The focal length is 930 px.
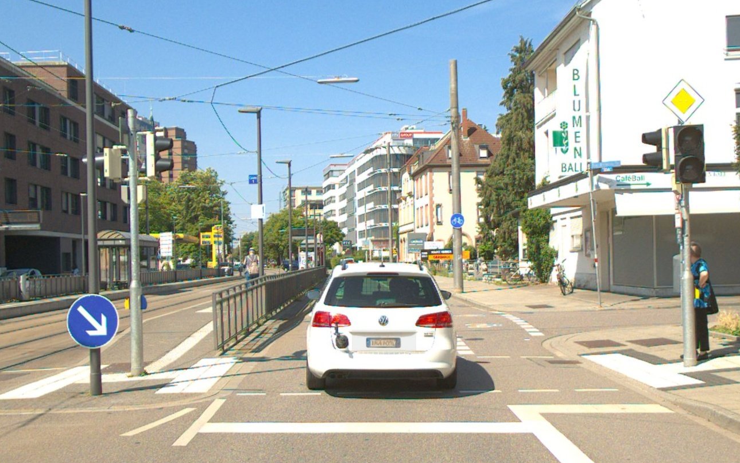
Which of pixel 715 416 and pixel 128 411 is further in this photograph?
pixel 128 411

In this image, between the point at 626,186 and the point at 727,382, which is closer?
the point at 727,382

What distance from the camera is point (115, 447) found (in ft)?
25.0

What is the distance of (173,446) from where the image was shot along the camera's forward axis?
7.63 metres

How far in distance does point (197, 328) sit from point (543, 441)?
1183 cm

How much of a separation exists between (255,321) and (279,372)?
250 inches

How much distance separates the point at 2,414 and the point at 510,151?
5772cm

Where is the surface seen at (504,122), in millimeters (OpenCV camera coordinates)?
(9584, -7402, 65953)

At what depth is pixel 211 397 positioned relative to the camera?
10.2m

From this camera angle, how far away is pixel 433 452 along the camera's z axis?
24.4 ft

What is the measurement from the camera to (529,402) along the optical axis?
9939mm

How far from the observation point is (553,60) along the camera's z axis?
4047 cm

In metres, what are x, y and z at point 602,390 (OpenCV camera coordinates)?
(2.68, 1.75, 10.65)

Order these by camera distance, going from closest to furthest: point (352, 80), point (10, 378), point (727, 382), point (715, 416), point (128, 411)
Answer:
point (715, 416) → point (128, 411) → point (727, 382) → point (10, 378) → point (352, 80)

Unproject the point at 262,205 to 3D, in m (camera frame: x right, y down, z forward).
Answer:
(-2.51, -0.58, 21.62)

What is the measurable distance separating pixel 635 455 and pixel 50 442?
190 inches

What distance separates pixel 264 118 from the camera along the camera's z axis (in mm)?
22258

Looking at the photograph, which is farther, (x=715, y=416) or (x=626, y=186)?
(x=626, y=186)

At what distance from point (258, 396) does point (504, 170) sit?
5611 centimetres

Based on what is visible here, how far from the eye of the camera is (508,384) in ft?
36.7

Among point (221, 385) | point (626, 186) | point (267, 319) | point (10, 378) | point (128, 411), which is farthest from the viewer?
point (626, 186)

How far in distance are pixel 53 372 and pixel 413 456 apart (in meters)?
8.02

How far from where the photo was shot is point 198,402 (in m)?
9.98
